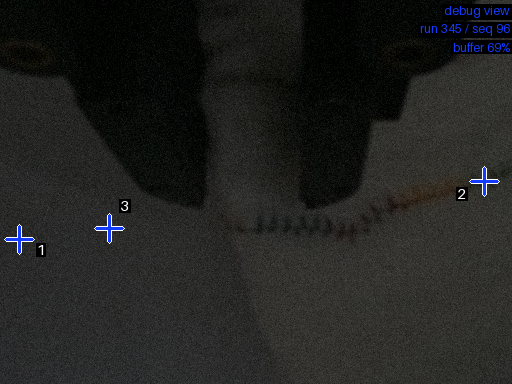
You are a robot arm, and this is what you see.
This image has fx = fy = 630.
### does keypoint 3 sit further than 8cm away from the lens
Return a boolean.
True

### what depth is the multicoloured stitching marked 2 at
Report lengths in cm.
10.2

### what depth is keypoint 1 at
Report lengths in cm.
11.8

